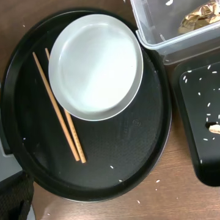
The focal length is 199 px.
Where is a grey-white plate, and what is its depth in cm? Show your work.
Pixel: (96, 66)
Opposite edges: (95, 14), (95, 120)
Span in pixels = 120 - 14 = 106 px
Actual span: about 18.8 cm
Distance = focal length * actual span / span in pixels = 199 * 18.8 / 106 = 35.3 cm
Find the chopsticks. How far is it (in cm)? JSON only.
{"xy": [60, 113], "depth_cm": 40.0}
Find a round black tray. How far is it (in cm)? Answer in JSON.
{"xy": [127, 159], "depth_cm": 36.2}
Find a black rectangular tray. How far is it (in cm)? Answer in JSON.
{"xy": [201, 153], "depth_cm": 32.4}
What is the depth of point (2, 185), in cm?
7.5
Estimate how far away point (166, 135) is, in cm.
32.1
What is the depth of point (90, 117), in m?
0.37
